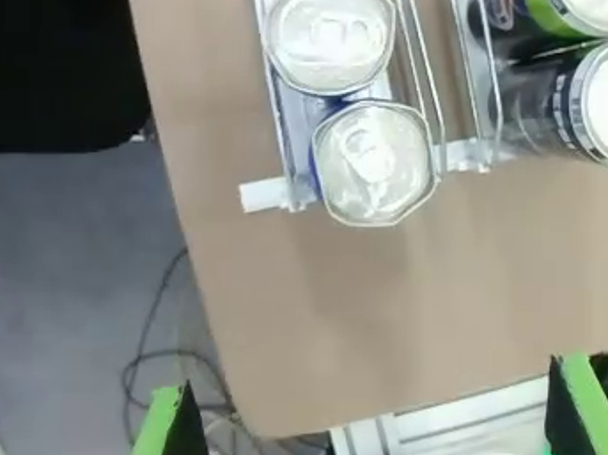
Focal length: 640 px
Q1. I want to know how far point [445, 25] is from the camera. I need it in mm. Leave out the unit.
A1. 371

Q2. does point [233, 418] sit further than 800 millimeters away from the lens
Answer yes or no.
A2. yes

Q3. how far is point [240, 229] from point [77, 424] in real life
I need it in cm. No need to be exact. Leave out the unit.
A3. 120

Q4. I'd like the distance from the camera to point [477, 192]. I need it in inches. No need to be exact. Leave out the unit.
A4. 15

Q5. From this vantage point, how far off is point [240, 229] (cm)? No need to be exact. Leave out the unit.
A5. 39

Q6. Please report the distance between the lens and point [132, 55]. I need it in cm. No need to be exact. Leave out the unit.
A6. 85

